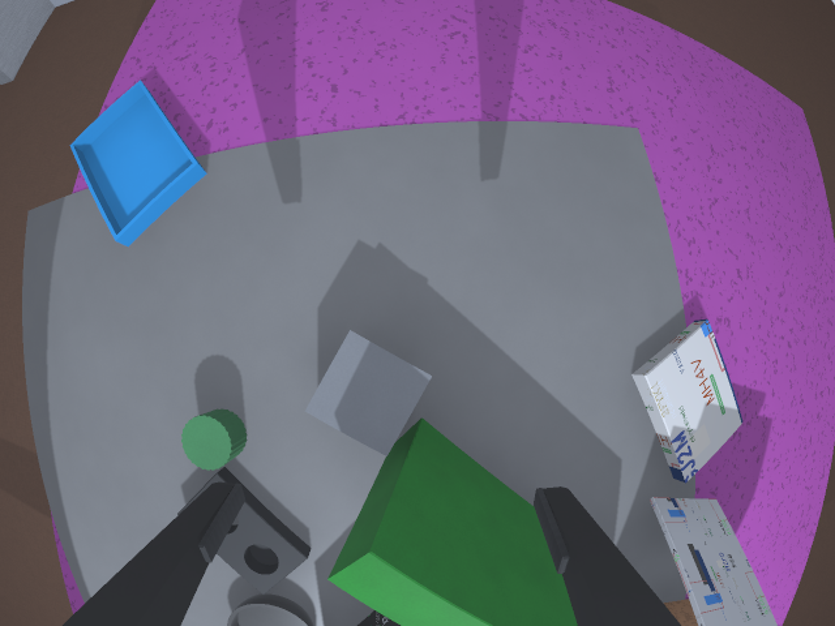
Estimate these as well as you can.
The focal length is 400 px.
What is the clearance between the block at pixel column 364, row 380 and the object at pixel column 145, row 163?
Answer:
124 millimeters
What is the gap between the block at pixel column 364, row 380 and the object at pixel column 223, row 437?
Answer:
41 millimeters
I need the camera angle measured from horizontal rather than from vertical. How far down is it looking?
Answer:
82°
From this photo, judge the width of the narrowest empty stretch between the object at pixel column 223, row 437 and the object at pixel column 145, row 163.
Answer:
106 millimeters
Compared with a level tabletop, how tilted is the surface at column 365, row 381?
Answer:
0°
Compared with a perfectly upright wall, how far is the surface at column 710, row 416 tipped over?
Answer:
90°
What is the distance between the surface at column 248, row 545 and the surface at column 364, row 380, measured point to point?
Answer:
112 millimeters
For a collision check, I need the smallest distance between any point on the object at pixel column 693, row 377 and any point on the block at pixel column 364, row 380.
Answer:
123 millimeters
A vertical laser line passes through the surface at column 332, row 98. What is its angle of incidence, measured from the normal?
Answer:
0°
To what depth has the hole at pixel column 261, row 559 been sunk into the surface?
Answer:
11 millimeters
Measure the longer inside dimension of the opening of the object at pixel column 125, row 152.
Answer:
86 millimeters
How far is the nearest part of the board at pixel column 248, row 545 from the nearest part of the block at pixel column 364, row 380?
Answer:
63 millimeters
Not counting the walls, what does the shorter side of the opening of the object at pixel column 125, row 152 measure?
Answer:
58 millimeters
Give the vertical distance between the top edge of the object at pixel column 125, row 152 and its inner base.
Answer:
11 millimeters
